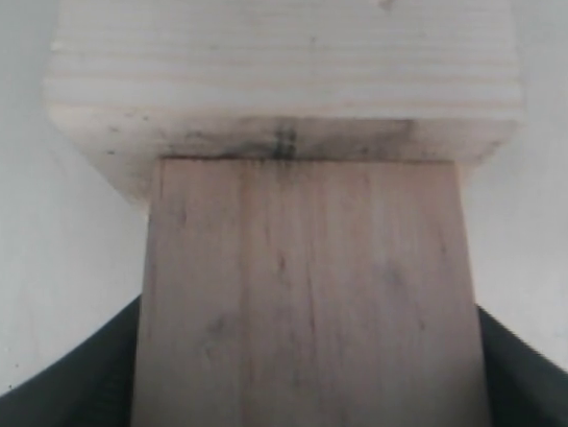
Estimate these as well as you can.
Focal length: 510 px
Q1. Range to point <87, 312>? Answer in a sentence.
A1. Point <87, 312> is at a depth of 15.2cm.

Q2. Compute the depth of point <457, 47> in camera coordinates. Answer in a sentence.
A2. Point <457, 47> has a depth from the camera of 8.3cm.

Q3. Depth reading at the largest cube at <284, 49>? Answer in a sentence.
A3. From the viewpoint of this photo, the largest cube at <284, 49> is 8.4cm away.

